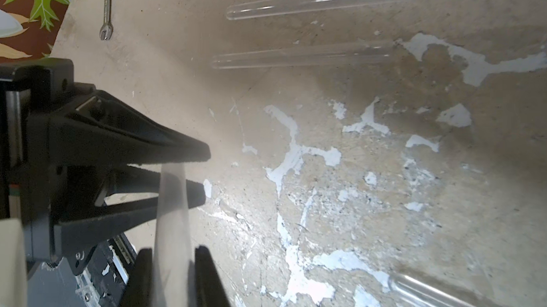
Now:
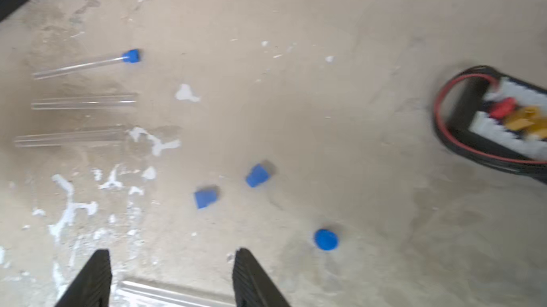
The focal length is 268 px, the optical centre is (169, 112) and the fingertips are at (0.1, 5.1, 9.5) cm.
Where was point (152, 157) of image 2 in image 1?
[462, 89]
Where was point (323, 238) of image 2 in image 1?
out of view
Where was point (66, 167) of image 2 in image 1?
[284, 96]
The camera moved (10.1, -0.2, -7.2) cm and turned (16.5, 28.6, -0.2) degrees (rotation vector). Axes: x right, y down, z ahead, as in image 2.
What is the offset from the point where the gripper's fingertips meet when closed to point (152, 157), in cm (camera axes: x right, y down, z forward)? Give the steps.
Match in image 1: (462, 89)
Lens distortion: small
With the camera's turn undone = (462, 89) rotated by (-16.5, -28.6, 0.2) degrees = (263, 164)
Disparity in x = 263 − 152 = 111 px
Pixels from centre = 263 − 169 = 94 px
Depth = (focal length × move right − pixels from centre × move ahead) ÷ disparity = (268 × 10.1 − 94 × (-7.2)) ÷ 111 = (2706.8 − (-676.8)) ÷ 111 = 3383.6 ÷ 111 = 30.5 cm
Right of the camera ≈ -1.9 cm
Down from the camera ≈ 4.9 cm
From the fingertips = (right, down, depth) − fingertips = (-1.9, 4.9, 30.5) − (0.1, 5.1, 9.5) = (-2.0, -0.2, 21.0) cm
Between the fingers? no
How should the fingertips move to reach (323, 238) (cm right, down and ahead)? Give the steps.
Match in image 1: out of view, so can't triangulate
Depth ≈ 22.9 cm
Right of the camera ≈ 13.1 cm
Down from the camera ≈ 10.1 cm
From the fingertips = (right, down, depth) − fingertips = (13.1, 10.1, 22.9) − (0.1, 5.1, 9.5) = (13.0, 5.0, 13.4) cm
Between the fingers? no
